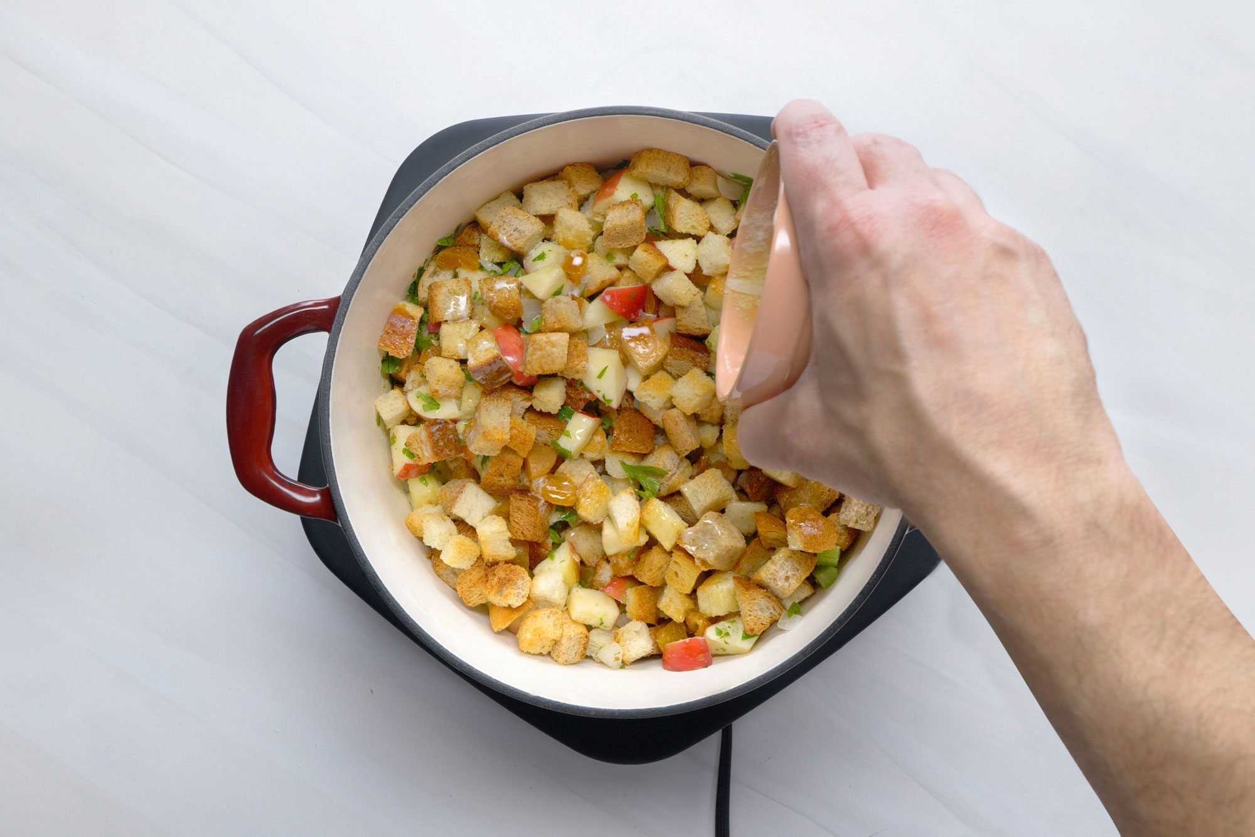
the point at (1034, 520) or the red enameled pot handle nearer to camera point at (1034, 520)
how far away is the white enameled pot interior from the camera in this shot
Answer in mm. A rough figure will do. 543
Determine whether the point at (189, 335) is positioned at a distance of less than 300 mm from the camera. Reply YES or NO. NO
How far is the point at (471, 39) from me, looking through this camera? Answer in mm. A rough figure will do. 598
